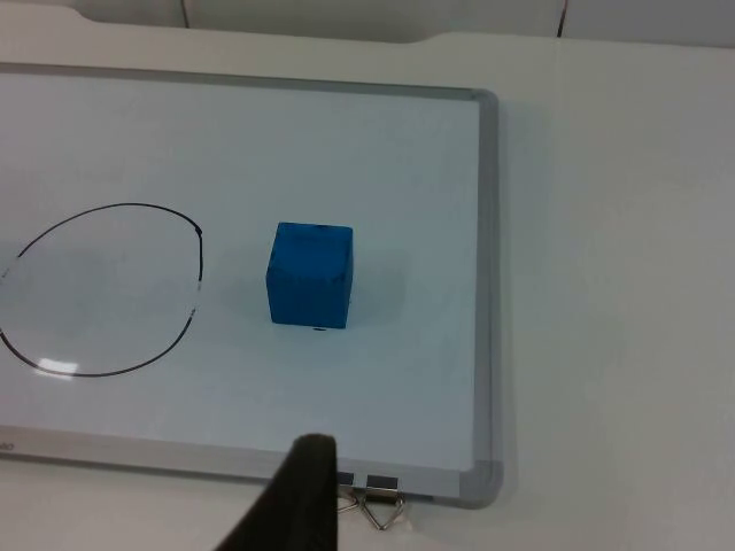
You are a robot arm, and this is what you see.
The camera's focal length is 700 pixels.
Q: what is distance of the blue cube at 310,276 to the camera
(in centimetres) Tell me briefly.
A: Depth: 42.6 cm.
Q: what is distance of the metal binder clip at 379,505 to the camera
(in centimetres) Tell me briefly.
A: Depth: 39.4 cm.
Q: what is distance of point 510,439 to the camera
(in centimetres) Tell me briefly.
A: Depth: 41.9 cm.
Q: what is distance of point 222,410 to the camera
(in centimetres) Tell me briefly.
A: Depth: 42.7 cm.
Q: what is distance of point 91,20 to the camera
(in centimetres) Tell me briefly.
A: Depth: 77.0 cm.
